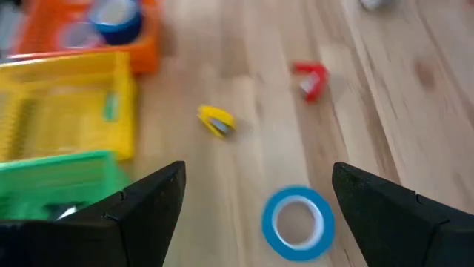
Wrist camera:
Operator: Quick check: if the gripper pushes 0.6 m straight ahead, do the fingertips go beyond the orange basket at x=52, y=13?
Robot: yes
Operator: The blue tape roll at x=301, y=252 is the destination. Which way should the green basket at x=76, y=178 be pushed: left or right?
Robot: right
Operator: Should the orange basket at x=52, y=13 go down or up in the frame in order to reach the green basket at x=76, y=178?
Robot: down
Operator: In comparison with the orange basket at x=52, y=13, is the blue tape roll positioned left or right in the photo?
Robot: right
